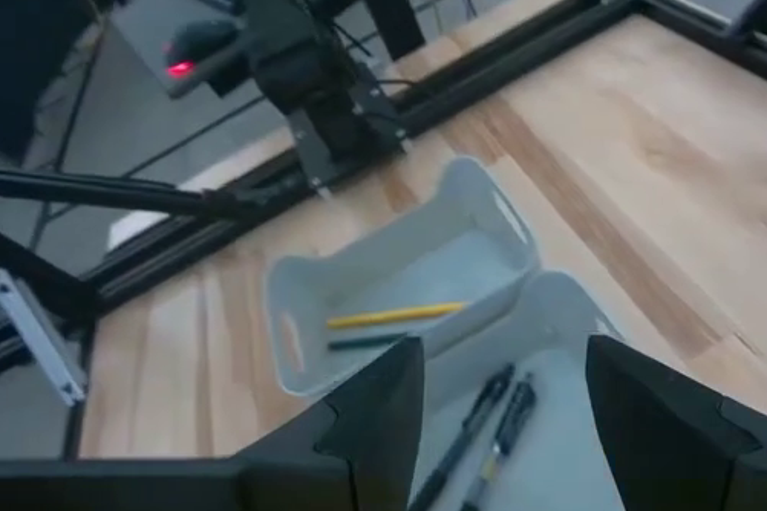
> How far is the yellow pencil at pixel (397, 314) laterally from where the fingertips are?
6.2 cm left.
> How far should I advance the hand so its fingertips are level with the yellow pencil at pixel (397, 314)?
28.7 cm.
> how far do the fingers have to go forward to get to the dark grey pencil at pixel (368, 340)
27.8 cm.
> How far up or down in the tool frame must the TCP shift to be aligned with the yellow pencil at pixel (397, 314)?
12.9 cm down.
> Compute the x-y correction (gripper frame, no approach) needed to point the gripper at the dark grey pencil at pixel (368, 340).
8.6 cm left, then 14.9 cm down.
